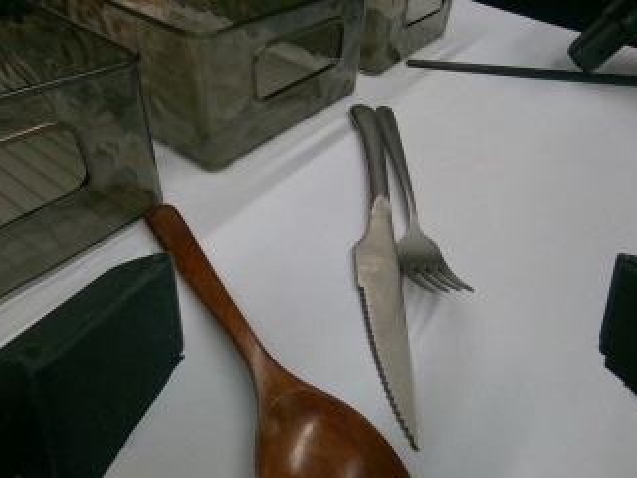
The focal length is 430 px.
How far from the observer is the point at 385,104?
0.315 meters

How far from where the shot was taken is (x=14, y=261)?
180 millimetres

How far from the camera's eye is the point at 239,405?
0.158 metres

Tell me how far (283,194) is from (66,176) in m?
0.114

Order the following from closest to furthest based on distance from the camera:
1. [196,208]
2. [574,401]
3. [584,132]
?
[574,401] → [196,208] → [584,132]

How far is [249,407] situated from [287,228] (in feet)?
0.310

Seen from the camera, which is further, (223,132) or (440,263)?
(223,132)

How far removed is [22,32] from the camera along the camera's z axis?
0.758 ft

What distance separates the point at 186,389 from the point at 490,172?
220mm

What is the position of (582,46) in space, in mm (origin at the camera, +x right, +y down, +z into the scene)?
(242, -177, 377)

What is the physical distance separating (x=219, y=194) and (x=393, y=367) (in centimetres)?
13.1

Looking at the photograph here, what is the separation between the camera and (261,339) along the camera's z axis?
178 mm

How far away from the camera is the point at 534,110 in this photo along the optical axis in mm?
340

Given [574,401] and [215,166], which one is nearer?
[574,401]

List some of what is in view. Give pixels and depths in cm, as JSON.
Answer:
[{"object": "fork", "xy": [413, 234], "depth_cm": 22.5}, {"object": "knife", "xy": [383, 299], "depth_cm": 19.3}, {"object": "wooden spoon", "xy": [259, 367], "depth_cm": 15.6}]

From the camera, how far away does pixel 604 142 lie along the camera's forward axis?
0.314 meters

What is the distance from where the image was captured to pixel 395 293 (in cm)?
19.4

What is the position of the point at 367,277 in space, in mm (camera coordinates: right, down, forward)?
(23, 18, 201)
